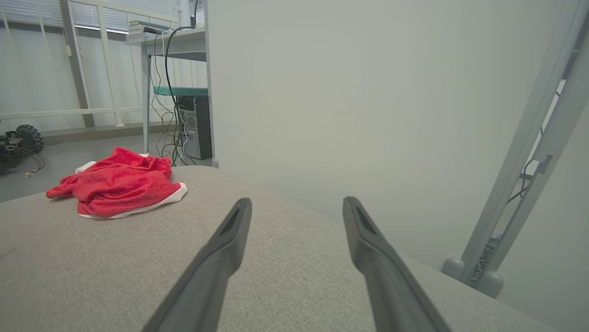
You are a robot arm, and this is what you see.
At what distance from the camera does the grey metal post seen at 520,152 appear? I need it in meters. 0.383 meters
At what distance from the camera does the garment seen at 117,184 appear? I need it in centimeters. 31.8 centimeters
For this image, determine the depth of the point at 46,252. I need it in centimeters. 24.1 centimeters
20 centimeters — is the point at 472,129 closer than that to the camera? No
